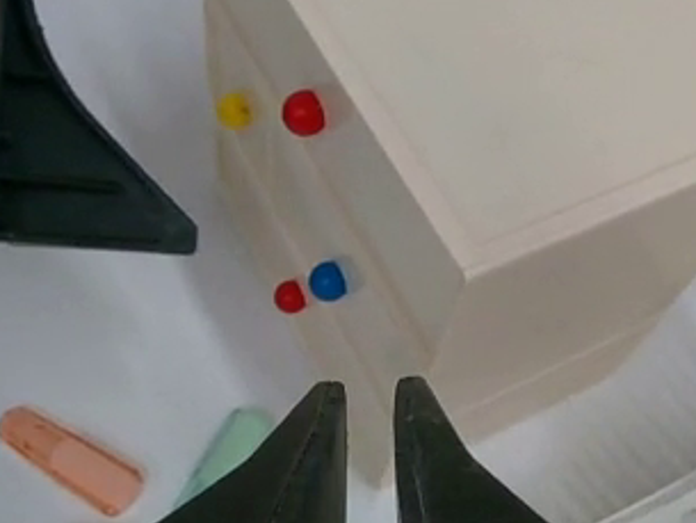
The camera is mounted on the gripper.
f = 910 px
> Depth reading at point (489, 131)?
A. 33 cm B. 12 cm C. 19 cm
A. 33 cm
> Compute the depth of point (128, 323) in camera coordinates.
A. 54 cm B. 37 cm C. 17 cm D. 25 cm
A. 54 cm
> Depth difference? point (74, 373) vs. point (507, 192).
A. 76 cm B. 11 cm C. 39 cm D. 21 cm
D. 21 cm
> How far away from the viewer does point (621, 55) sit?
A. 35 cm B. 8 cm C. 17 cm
A. 35 cm
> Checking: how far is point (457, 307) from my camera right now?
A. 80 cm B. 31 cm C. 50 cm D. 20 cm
B. 31 cm
